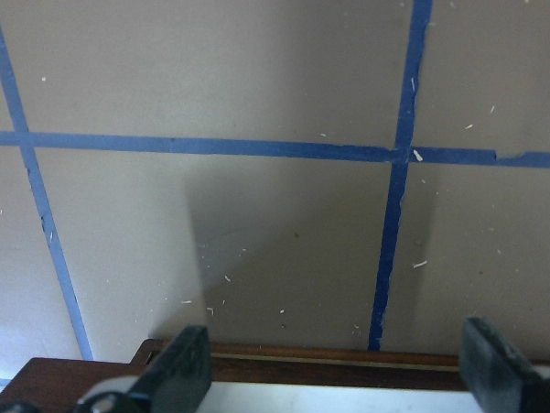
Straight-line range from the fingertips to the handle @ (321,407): 3.0 cm.
